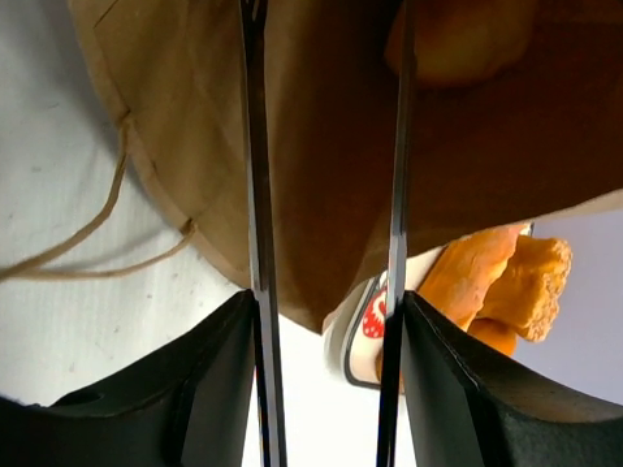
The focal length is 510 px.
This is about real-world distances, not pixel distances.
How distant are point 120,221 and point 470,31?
208 mm

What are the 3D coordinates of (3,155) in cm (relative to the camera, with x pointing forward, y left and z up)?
(17.9, 10.7, 2.7)

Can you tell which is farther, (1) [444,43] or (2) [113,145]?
(1) [444,43]

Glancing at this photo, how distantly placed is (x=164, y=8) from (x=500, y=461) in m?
0.196

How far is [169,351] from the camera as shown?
9.6cm

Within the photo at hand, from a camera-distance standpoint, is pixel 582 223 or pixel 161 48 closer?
pixel 161 48

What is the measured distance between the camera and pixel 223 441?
4.00 inches

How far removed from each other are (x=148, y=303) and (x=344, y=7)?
0.181 m

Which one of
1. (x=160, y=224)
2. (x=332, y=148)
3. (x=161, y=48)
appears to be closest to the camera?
(x=161, y=48)

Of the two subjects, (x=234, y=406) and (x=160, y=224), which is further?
(x=160, y=224)

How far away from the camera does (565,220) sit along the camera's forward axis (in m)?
0.645

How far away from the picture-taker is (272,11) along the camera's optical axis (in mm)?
241

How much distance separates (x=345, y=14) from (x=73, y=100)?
0.485ft

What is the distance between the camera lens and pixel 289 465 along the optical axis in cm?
39.6

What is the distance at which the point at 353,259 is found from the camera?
10.26 inches

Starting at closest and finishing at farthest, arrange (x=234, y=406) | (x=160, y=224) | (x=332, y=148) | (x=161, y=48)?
(x=234, y=406), (x=161, y=48), (x=160, y=224), (x=332, y=148)

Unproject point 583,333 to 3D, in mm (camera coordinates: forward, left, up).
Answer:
(645, -351, -129)

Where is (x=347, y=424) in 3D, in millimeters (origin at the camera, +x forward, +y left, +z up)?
(455, -32, -169)

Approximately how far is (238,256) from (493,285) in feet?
1.235

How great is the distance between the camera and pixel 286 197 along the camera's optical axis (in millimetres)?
266

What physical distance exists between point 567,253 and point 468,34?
36.6cm

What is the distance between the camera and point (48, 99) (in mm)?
185

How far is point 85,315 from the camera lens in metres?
0.224
